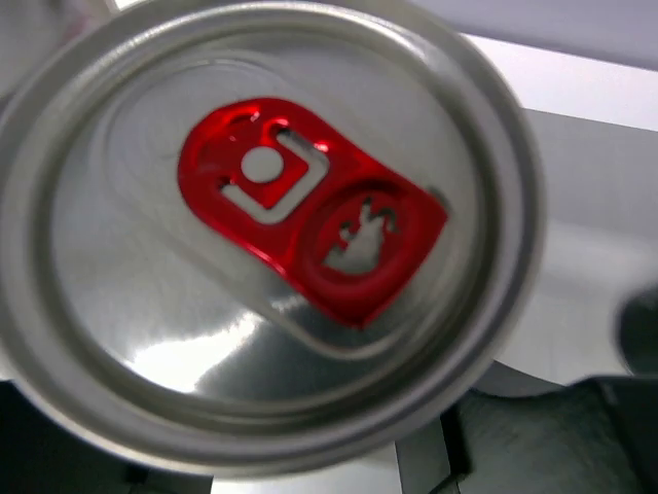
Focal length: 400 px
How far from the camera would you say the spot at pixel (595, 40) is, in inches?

12.9 inches

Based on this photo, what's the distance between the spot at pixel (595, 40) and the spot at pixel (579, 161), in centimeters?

17.4 centimeters

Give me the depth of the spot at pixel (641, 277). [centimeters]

20.0 centimeters

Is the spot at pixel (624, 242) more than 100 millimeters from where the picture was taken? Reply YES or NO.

YES

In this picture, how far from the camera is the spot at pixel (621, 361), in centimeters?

18.2 centimeters

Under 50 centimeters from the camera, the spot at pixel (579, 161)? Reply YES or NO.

YES

